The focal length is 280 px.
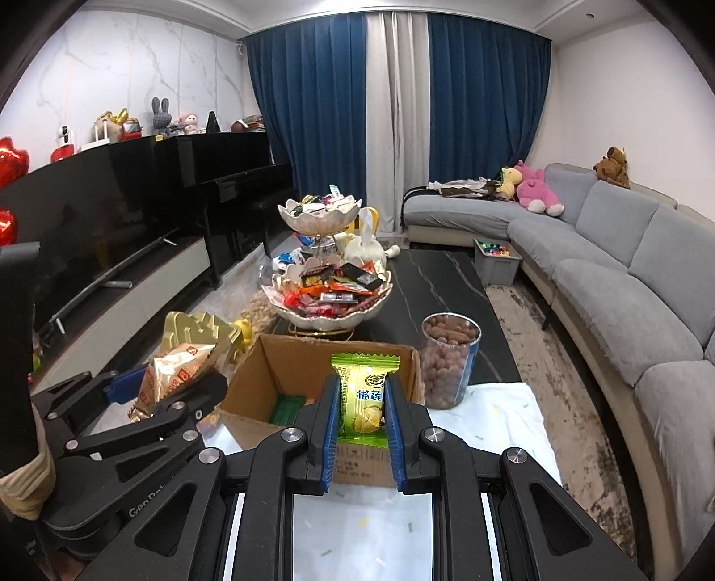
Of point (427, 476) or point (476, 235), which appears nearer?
point (427, 476)

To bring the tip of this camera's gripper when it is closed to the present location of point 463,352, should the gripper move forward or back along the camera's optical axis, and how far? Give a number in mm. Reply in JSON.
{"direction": "forward", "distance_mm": 250}

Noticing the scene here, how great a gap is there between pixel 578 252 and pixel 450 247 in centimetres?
96.0

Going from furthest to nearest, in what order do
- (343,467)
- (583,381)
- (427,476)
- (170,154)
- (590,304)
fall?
(170,154)
(583,381)
(590,304)
(343,467)
(427,476)

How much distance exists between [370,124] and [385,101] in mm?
275

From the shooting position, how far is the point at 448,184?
2.009m

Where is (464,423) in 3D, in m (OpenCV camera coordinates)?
(0.172, 0.193, 0.410)

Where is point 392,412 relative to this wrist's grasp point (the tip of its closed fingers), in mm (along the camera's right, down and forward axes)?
(10, 0, -39)

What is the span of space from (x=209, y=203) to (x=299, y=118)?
55.01 inches

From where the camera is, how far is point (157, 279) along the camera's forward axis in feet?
3.770

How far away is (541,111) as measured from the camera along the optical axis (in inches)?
67.88

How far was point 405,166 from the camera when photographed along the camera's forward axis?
2313 millimetres

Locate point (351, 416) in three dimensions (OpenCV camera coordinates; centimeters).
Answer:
(-0.4, 4.5, 10.7)

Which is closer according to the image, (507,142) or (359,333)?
(359,333)

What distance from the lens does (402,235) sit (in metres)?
2.428

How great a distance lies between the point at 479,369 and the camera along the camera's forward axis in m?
0.520

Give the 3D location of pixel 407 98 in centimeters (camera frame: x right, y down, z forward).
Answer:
(41.4, -189.0, 194.8)

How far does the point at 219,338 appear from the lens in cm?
43.7

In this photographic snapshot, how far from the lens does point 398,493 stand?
31.8 cm

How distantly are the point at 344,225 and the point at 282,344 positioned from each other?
321 mm

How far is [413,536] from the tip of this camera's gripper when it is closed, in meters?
0.297

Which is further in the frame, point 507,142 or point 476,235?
point 507,142

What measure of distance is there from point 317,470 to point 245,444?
310mm

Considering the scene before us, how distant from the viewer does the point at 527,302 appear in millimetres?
1440

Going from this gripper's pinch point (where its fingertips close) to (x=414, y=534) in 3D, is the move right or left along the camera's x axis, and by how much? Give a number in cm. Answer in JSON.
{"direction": "right", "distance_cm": 6.7}

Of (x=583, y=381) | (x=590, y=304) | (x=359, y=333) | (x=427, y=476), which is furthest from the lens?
(x=583, y=381)

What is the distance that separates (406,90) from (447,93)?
36.6 centimetres
